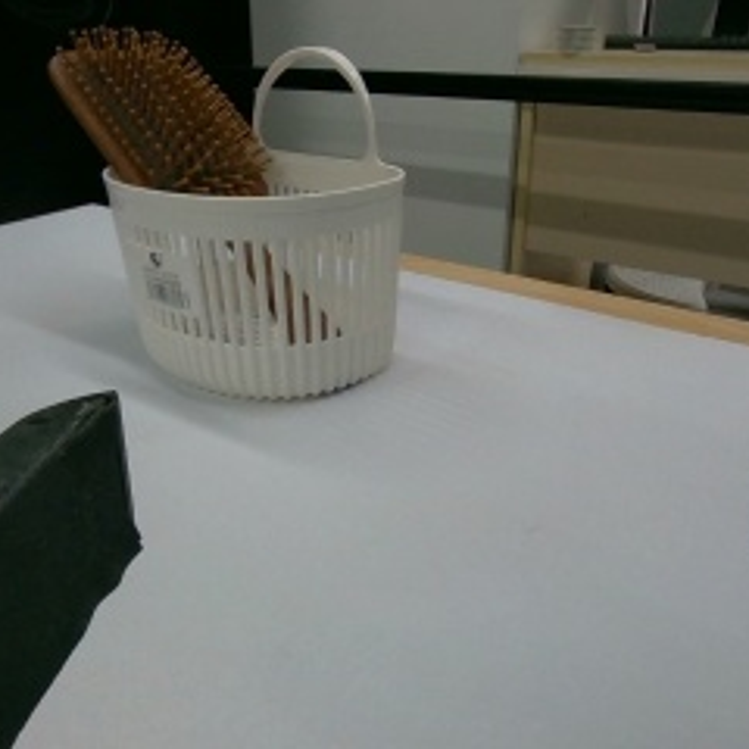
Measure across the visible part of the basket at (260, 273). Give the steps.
Physical size ≈ 13.8 cm
Edges: (126, 263), (400, 200)
Size in pixels = √((400 - 126)² + (263 - 200)²) = 281 px
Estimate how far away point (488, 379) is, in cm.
35.8
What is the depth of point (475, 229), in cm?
159.8
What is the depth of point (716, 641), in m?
0.20
